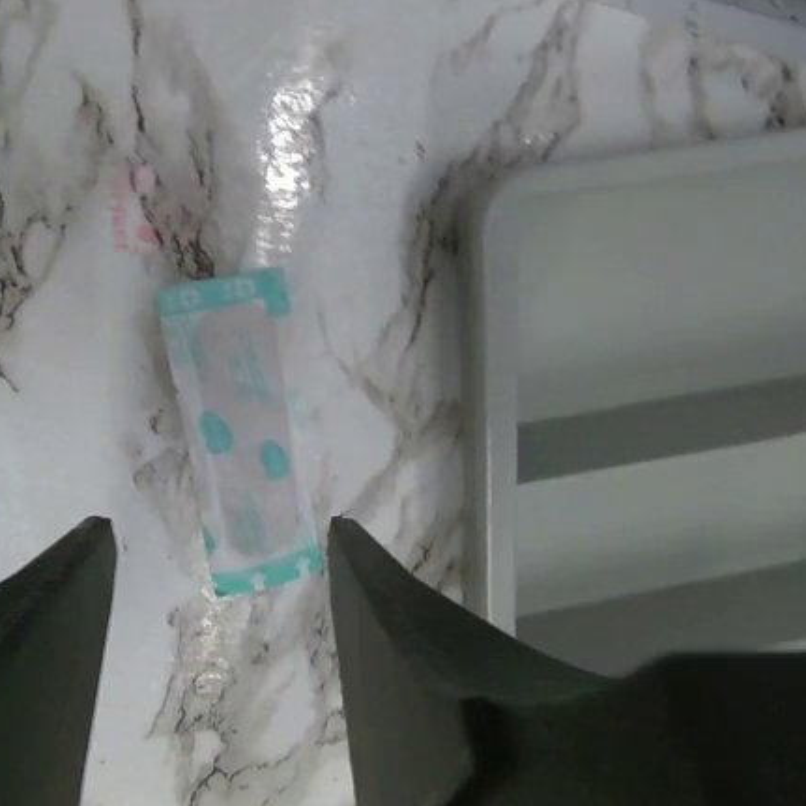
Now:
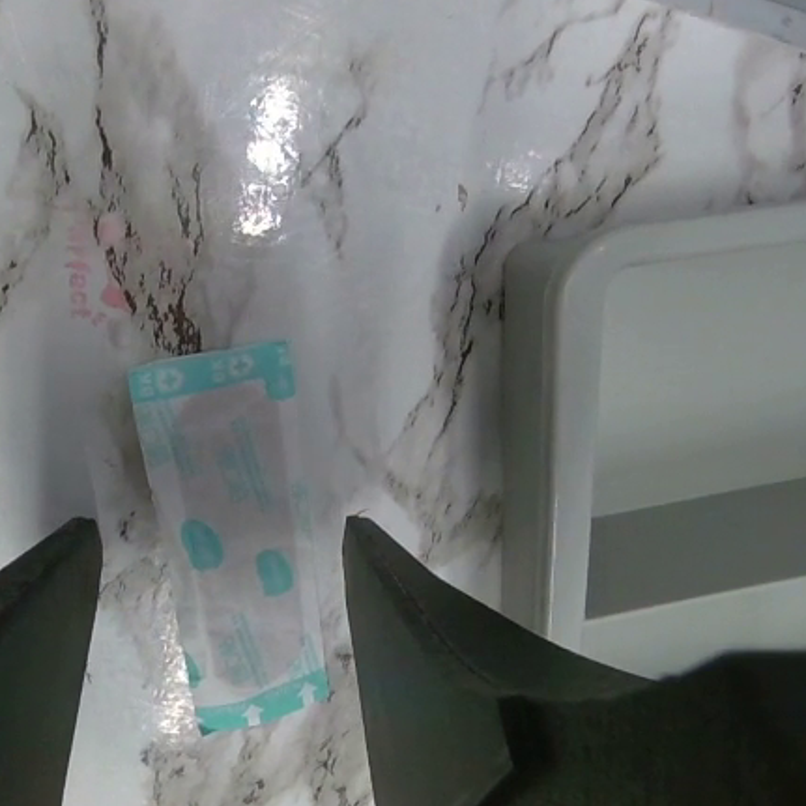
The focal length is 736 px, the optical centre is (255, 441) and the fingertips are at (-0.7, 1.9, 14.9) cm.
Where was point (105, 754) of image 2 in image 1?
[138, 618]
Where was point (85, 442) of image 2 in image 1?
[124, 350]
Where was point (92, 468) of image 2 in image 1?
[129, 372]
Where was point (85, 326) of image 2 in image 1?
[124, 257]
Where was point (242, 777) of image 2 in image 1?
[250, 639]
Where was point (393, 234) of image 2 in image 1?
[365, 183]
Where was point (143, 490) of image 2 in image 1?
[169, 391]
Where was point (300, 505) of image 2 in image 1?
[294, 405]
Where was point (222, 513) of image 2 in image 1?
[232, 407]
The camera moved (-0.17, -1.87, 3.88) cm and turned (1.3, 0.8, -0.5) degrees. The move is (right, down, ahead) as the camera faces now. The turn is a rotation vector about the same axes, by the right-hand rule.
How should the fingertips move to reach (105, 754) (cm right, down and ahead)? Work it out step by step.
In image 1: (138, 618)
Lens distortion: small
Corrected for the turn = (138, 618) rotated by (-1.3, -0.8, 0.5) degrees = (125, 635)
Shift in y = 635 − 754 = -119 px
Pixels from centre = 635 − 441 = 194 px
Depth = (focal length × move down − pixels from centre × move ahead) / shift = (736 × (-1.87) − 194 × 3.88) / (-119) = (-1376.32 − 752.72) / (-119) = -2129.04 / (-119) = 17.9 cm
Right of the camera = (x − centre x) × depth / focal length = (105 − 255) × 17.9 / 736 = -3.6 cm
Down from the camera = (y − centre y) × depth / focal length = (754 − 441) × 17.9 / 736 = 7.6 cm
From the fingertips = (right, down, depth) − fingertips = (-3.6, 7.6, 17.9) − (-0.7, 1.9, 14.9) = (-2.9, 5.7, 3.0) cm
If I closed now, would that point be between the fingertips? no
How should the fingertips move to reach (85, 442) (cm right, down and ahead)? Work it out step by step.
In image 1: (124, 350)
Lens distortion: small
Corrected for the turn = (124, 350) rotated by (-1.3, -0.8, 0.5) degrees = (114, 366)
Shift in y = 366 − 442 = -76 px
Pixels from centre = 366 − 441 = -75 px
Depth = (focal length × move down − pixels from centre × move ahead) / shift = (736 × (-1.87) − (-75) × 3.88) / (-76) = (-1376.32 − (-291)) / (-76) = -1085.32 / (-76) = 14.3 cm
Right of the camera = (x − centre x) × depth / focal length = (85 − 255) × 14.3 / 736 = -3.3 cm
Down from the camera = (y − centre y) × depth / focal length = (442 − 441) × 14.3 / 736 = 0.0 cm
From the fingertips = (right, down, depth) − fingertips = (-3.3, 0.0, 14.3) − (-0.7, 1.9, 14.9) = (-2.6, -1.9, -0.6) cm
If I closed now, would that point be between the fingertips? maybe
